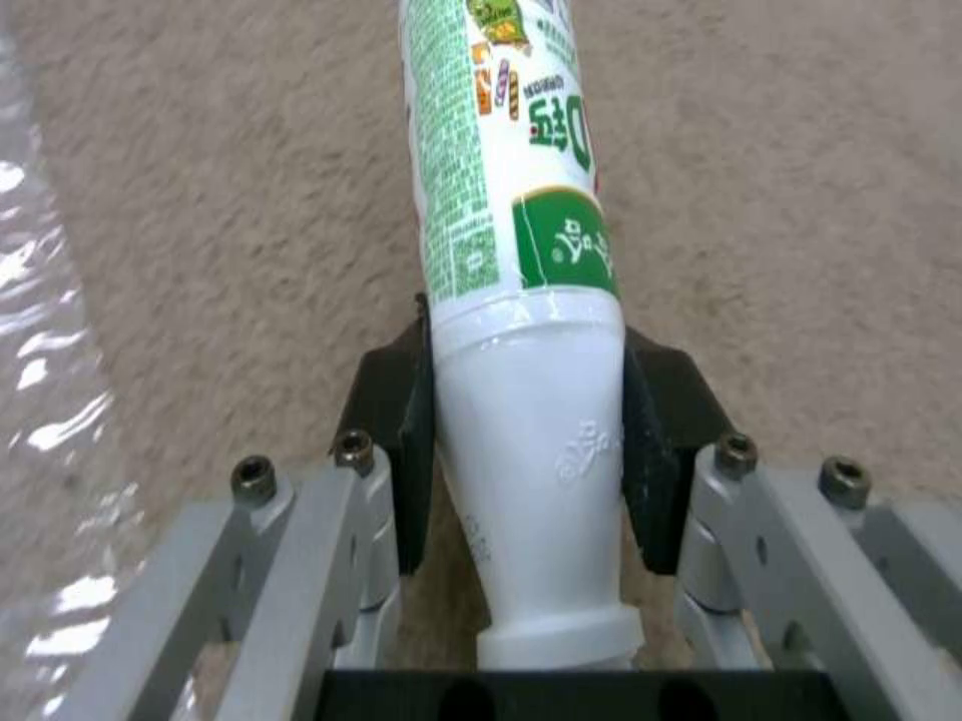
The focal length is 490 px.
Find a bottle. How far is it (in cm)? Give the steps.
Location: (516, 251)
Endpoints: (433, 341), (622, 323)
Size in the image = sqrt((622 - 433)**2 + (341 - 323)**2) = 190 px
Physical size ~ 4.4 cm
Depth = focal length * physical size / size in the image = 490 * 4.4 / 190 = 11.3 cm
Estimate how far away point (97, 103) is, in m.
0.155
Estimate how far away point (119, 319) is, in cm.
13.4
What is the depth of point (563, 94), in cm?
11.9
